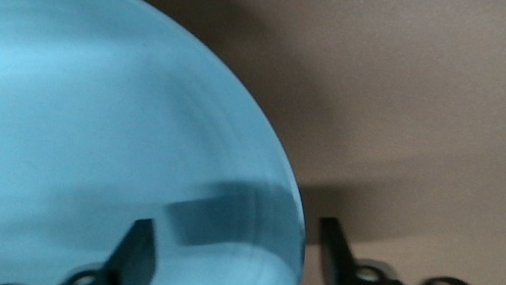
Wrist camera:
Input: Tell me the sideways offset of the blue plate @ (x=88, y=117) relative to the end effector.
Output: The horizontal offset in the image from the tool tip to the blue plate is 0.05 m left.
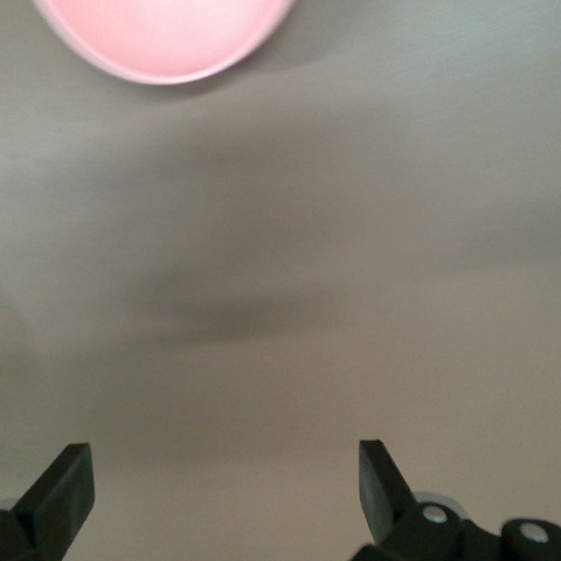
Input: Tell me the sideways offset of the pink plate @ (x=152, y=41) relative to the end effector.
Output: The horizontal offset in the image from the tool tip to the pink plate is 0.05 m left.
